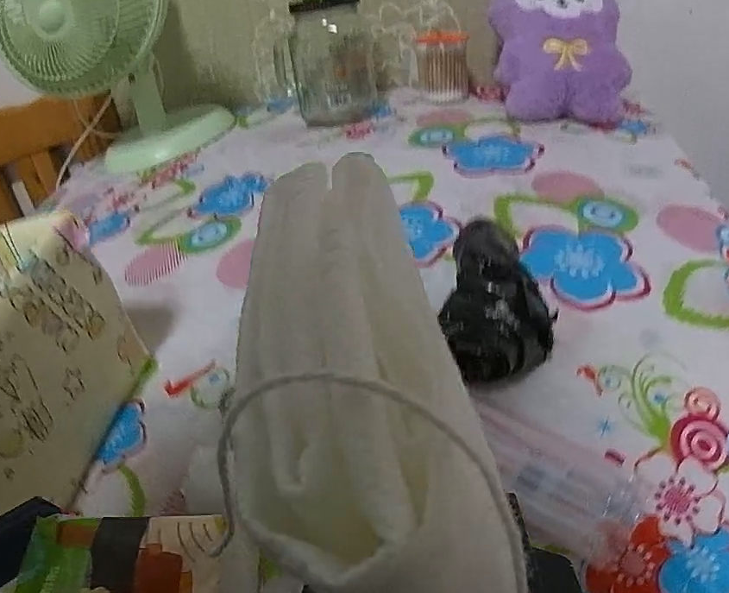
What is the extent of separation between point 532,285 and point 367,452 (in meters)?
0.192

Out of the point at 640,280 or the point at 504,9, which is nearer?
the point at 640,280

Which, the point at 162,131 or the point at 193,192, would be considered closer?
the point at 193,192

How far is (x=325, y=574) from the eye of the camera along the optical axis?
0.188 ft

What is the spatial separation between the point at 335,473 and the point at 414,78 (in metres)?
0.654

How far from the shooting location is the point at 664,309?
0.819 feet

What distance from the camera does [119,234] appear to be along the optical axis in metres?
0.435

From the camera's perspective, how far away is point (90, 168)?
2.091ft

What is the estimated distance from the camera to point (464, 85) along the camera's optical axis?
22.46 inches

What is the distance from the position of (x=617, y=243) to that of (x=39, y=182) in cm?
88.9

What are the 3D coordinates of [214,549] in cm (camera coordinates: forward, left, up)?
(11.0, 3.7, -5.7)

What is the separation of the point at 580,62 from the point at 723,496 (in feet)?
1.409

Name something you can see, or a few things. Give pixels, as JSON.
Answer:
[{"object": "folded cloth", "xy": [348, 390]}]

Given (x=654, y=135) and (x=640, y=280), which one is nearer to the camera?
(x=640, y=280)

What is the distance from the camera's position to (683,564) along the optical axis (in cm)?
14.4

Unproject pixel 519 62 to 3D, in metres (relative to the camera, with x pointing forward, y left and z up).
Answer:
(0.477, -0.144, 0.237)

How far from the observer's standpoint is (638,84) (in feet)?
1.872

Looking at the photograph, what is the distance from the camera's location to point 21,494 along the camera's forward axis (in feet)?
0.590
